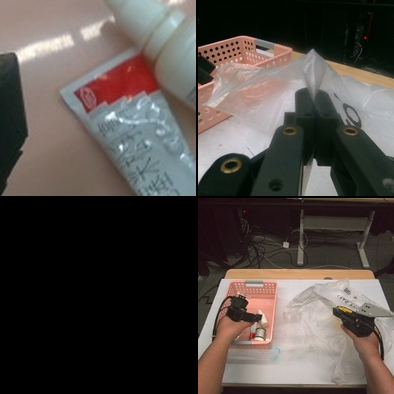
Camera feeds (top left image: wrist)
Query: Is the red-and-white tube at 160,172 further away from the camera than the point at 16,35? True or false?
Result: false
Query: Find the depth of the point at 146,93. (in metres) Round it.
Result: Roughly 0.13 metres from the viewpoint.
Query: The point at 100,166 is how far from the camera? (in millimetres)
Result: Maybe 141 millimetres.
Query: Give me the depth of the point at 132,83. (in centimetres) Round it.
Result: Depth: 14 centimetres.
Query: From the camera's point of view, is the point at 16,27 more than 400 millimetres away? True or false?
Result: false
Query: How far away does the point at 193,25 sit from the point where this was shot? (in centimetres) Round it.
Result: I'd estimate 12 centimetres.
